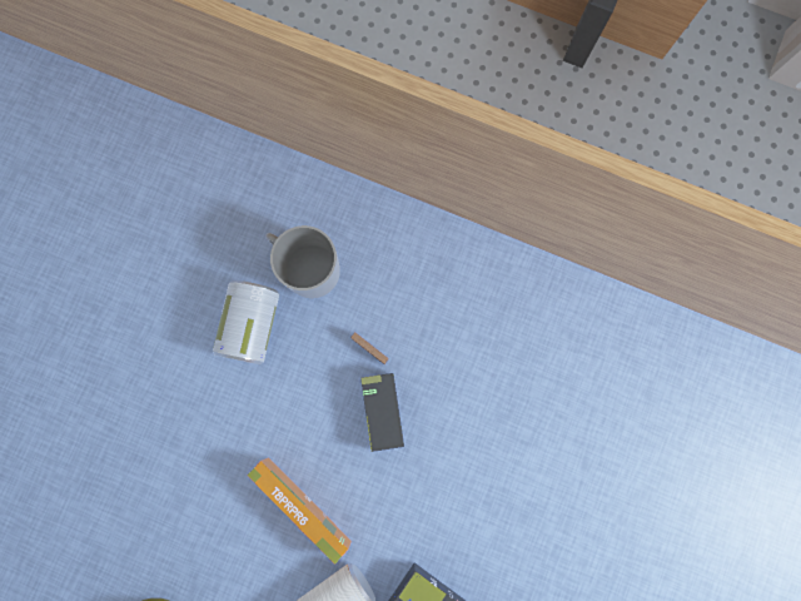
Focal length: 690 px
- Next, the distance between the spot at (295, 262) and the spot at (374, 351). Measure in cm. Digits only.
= 18.6
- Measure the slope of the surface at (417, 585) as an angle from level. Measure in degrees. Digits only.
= 0
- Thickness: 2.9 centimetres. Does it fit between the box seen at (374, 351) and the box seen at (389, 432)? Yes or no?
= No
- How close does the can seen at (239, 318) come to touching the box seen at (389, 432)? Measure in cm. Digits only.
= 14.3
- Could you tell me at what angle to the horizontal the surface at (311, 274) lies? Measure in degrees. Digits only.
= 0
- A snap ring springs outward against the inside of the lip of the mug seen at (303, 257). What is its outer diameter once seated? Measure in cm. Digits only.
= 8.5
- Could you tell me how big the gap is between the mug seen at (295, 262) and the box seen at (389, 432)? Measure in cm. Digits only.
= 13.6
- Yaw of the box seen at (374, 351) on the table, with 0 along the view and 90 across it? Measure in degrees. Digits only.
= 52
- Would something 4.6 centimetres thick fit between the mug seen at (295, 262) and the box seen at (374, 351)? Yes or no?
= Yes
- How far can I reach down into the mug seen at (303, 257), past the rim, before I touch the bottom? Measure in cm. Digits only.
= 9.6
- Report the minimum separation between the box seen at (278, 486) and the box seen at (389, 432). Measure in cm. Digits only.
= 11.3
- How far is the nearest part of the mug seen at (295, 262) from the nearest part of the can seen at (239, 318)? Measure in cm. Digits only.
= 1.5
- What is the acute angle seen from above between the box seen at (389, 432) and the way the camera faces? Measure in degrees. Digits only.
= 8
